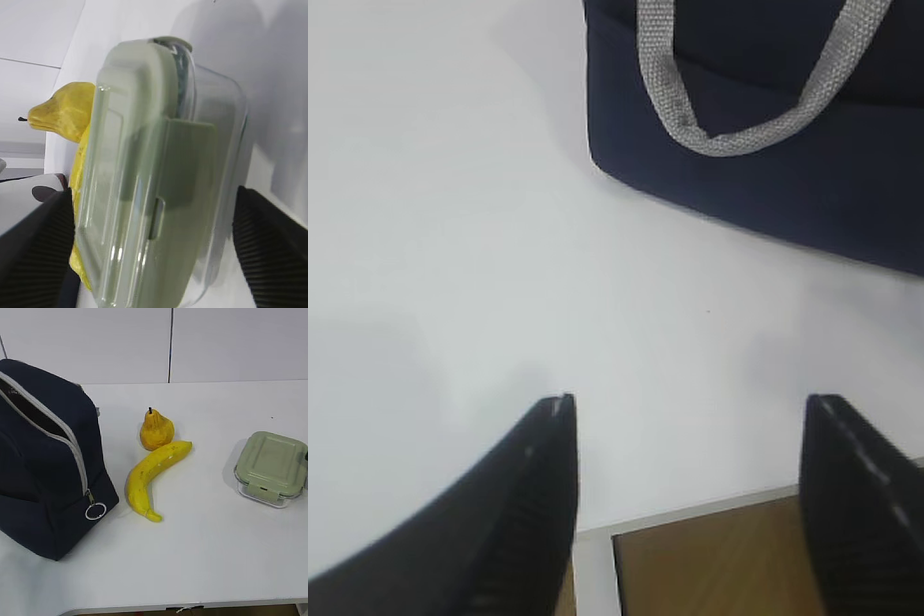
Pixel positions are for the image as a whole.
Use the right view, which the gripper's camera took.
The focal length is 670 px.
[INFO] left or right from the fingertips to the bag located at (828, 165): right
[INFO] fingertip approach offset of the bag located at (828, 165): 19.2cm
